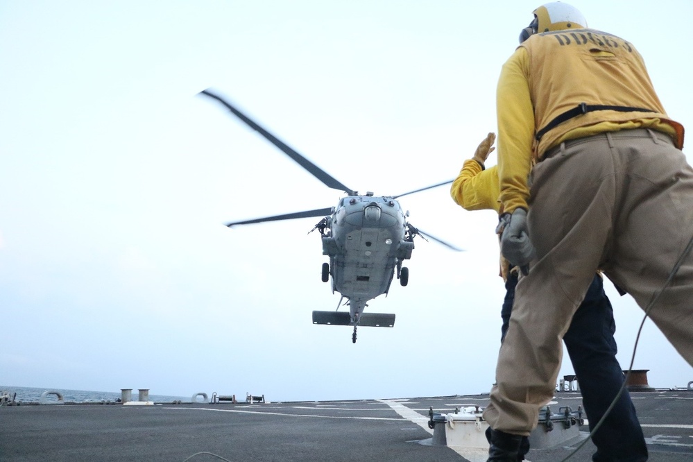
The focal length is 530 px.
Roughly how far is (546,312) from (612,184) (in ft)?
2.05

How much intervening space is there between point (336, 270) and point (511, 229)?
17.6m

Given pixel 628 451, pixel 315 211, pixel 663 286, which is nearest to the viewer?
pixel 663 286

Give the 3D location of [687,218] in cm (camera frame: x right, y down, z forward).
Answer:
(136, -5, 211)

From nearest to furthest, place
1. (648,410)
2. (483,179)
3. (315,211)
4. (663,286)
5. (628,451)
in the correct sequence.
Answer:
(663,286) < (628,451) < (483,179) < (648,410) < (315,211)

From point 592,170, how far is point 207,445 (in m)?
3.70

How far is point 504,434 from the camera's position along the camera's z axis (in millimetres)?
2404

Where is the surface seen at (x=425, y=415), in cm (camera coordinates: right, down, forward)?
(122, 285, 816)

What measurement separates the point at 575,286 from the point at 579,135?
67 centimetres

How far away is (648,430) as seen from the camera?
532 cm

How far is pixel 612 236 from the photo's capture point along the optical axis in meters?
2.35

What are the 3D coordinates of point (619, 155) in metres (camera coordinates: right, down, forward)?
(1.16, -0.32, 2.25)

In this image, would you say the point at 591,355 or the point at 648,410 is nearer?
the point at 591,355

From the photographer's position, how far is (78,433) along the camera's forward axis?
5434 mm

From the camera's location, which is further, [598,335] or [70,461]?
[70,461]

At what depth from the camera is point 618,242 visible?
233cm

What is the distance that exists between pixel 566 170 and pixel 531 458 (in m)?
2.32

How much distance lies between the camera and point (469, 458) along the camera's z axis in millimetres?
3740

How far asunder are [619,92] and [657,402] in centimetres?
953

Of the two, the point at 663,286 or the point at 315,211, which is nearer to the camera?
the point at 663,286

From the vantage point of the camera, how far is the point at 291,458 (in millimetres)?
3762

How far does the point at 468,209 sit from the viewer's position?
3197 mm

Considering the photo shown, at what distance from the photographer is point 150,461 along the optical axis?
3.55m
